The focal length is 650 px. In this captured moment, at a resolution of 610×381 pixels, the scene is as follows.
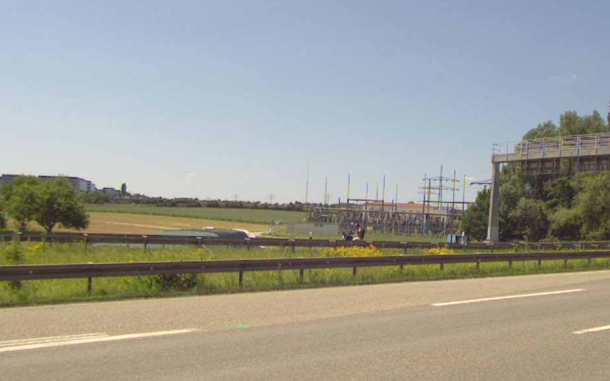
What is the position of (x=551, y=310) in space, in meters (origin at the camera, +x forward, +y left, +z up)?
(12.41, -4.81, -2.25)

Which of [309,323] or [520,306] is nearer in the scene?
[309,323]

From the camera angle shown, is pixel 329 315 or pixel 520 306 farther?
pixel 520 306

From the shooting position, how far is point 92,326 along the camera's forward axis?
402 inches

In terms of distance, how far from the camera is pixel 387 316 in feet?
38.1

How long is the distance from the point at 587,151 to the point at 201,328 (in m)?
44.7

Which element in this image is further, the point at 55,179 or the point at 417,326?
the point at 55,179

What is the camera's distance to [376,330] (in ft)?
32.2

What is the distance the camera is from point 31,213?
7721 cm

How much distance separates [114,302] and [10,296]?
237 centimetres

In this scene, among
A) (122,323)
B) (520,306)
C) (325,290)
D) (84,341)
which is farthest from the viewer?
(325,290)

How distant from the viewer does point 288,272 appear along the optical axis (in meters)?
21.5

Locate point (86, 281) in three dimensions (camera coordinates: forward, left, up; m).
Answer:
(17.17, 5.70, -2.31)

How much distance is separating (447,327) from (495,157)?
156 ft

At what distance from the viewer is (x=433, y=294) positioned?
15.5 metres

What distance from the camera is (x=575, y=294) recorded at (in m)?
15.7

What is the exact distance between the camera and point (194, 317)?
11.4 metres

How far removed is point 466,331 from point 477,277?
37.9ft

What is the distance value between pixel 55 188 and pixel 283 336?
248ft

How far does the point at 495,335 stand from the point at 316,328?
2733mm

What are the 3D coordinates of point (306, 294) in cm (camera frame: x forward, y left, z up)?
(1543, -5, -241)

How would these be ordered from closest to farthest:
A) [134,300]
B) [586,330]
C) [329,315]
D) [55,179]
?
[586,330], [329,315], [134,300], [55,179]

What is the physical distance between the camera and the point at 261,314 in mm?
11830
